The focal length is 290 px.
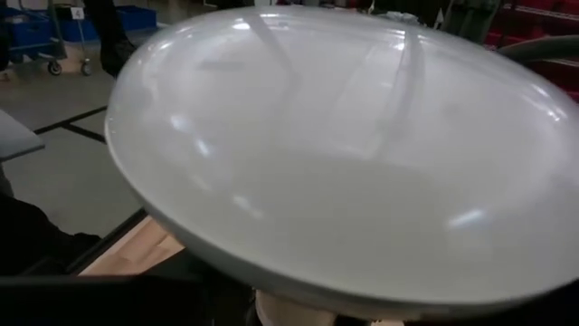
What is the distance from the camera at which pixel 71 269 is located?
363 millimetres

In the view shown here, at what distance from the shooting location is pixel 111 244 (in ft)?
1.328

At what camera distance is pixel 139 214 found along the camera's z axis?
461mm

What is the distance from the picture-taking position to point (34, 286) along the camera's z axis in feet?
0.110

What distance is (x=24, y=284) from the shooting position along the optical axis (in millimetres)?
34

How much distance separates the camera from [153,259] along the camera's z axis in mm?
395
